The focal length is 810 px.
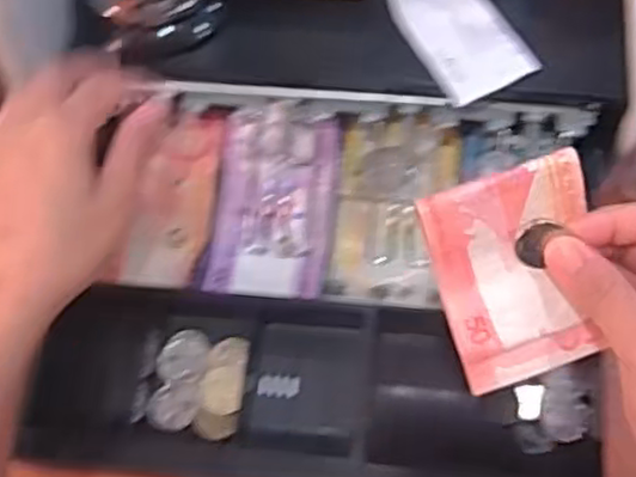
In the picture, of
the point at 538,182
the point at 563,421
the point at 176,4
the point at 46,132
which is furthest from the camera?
the point at 176,4

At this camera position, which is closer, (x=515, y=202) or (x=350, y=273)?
(x=515, y=202)

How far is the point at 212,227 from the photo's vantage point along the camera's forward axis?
49.8 cm

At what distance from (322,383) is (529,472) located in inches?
4.71

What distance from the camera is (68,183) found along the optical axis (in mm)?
349

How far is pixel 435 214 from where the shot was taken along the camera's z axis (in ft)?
1.000

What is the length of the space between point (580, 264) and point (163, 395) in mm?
241

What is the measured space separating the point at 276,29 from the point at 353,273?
6.23 inches

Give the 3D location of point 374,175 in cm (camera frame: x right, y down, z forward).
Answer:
(3.5, -3.9, 49.7)

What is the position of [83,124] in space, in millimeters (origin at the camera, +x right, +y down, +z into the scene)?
(-102, -49, 355)

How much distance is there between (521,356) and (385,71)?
234mm

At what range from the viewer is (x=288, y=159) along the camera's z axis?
490 mm

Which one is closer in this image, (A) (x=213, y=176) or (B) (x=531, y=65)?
(B) (x=531, y=65)

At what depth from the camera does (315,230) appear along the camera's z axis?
0.491 m

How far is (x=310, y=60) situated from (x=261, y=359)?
18.6 centimetres

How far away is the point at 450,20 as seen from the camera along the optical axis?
0.475 meters

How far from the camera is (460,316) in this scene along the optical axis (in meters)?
0.318

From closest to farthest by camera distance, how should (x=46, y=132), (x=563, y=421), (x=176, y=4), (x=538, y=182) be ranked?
(x=538, y=182) < (x=46, y=132) < (x=563, y=421) < (x=176, y=4)

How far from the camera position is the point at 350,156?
0.509 meters

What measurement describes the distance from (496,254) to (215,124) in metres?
0.253

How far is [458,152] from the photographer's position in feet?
1.645

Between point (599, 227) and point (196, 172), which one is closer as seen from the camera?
point (599, 227)

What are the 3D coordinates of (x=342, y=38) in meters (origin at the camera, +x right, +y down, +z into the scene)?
(0.015, -0.124, 0.501)
